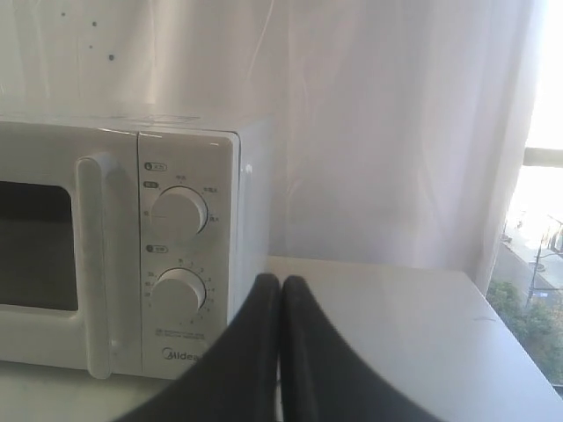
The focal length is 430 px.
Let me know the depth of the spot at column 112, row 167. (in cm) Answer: It's 35.7 centimetres away.
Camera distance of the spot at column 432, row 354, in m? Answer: Looks like 0.489 metres.
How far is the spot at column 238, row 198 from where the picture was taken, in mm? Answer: The camera is 370 millimetres from the spot at column 238, row 198.
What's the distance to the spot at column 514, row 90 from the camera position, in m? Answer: 0.615 metres from the camera.
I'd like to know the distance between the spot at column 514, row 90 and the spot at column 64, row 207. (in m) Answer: Approximately 0.588 metres.
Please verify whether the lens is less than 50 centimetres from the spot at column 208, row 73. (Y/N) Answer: N
